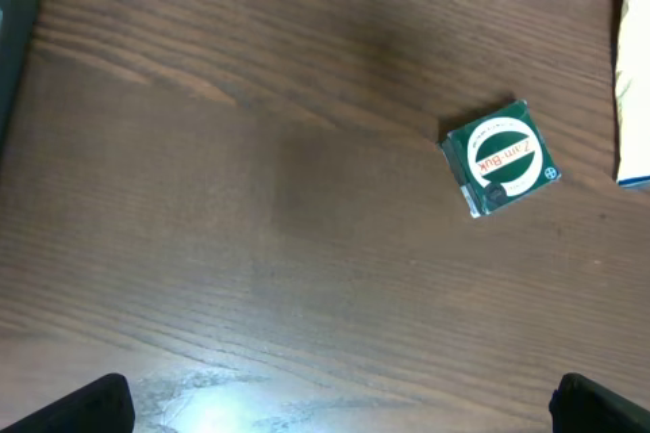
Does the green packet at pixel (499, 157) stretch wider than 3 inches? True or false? false
